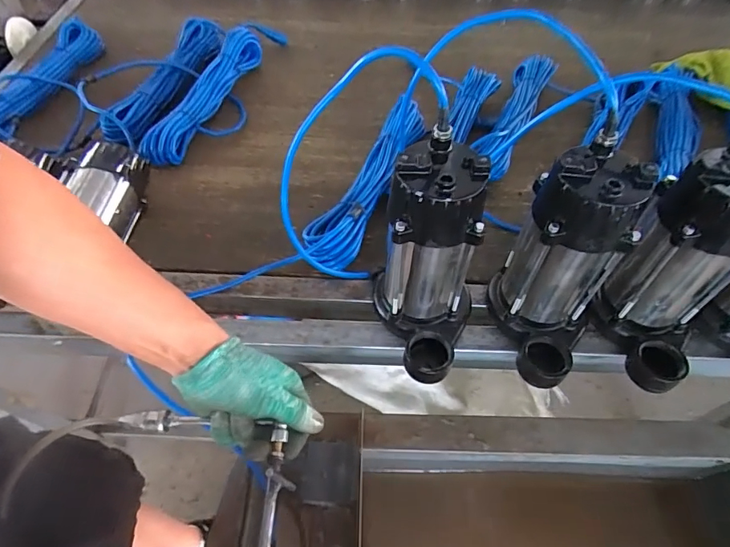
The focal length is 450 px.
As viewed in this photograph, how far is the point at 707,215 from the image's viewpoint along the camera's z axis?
0.416 m

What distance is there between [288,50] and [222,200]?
0.498 metres

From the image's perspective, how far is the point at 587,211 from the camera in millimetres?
400

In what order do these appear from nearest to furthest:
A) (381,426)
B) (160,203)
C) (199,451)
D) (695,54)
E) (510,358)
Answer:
(381,426)
(510,358)
(160,203)
(695,54)
(199,451)

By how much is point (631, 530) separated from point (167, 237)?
0.751 m

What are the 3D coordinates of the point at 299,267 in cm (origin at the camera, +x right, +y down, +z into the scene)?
(-9.2, -0.8, 63.1)

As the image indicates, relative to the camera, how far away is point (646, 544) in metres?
0.557

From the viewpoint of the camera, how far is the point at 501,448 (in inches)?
19.59

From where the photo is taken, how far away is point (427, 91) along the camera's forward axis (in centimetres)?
89.8

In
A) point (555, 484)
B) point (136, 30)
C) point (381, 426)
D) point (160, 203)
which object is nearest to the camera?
point (381, 426)

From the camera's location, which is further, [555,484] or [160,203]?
[160,203]

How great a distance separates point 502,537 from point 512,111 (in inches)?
27.69

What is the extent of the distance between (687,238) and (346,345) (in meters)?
0.381

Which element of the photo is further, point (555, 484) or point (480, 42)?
point (480, 42)

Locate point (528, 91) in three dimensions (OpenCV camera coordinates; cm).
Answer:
(31.0, -34.5, 85.0)

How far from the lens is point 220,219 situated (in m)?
0.689

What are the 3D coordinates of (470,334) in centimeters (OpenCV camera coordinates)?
(13.5, 7.7, 57.2)

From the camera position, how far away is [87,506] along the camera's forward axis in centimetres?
54.8

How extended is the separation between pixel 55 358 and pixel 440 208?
3.944 ft

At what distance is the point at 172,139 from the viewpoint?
0.753m

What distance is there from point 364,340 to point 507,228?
0.290 m

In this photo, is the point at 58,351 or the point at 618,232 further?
the point at 58,351

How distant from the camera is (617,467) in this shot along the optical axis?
1.759ft
